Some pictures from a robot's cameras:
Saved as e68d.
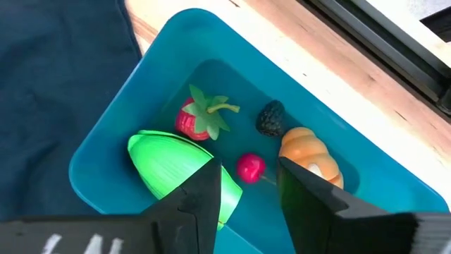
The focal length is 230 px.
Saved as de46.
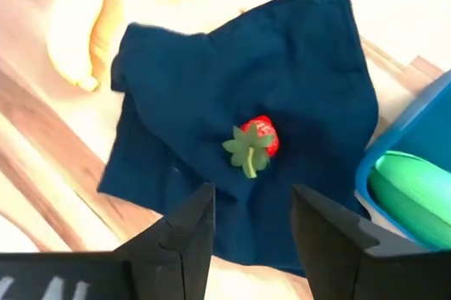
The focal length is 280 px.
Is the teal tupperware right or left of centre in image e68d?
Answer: left
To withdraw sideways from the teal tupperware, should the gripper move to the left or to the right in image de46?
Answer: left
